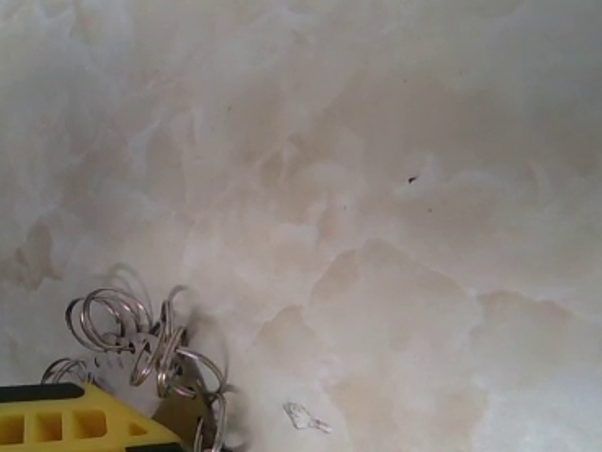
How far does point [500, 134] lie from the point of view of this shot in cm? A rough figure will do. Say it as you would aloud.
Thirteen centimetres
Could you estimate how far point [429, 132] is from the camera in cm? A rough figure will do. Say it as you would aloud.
Fourteen centimetres
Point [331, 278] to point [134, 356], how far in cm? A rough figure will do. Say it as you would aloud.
Ten centimetres
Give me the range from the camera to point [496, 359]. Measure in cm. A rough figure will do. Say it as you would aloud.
Thirteen centimetres
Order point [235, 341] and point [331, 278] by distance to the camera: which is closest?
Point [331, 278]
